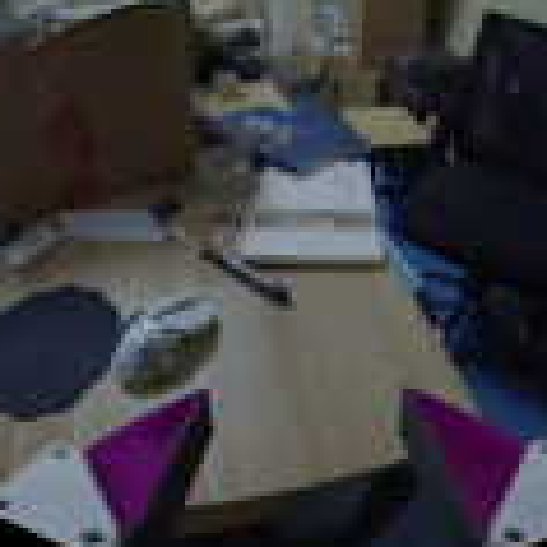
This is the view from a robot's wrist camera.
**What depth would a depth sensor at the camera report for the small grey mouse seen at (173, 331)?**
Around 39.3 centimeters.

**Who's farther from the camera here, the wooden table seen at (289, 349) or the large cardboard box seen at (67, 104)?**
the large cardboard box

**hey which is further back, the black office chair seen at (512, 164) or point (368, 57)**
My answer is point (368, 57).

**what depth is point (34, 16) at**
Roughly 47.7 centimeters from the viewpoint.

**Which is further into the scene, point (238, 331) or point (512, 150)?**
It's point (512, 150).

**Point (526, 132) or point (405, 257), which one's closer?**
Point (526, 132) is nearer.

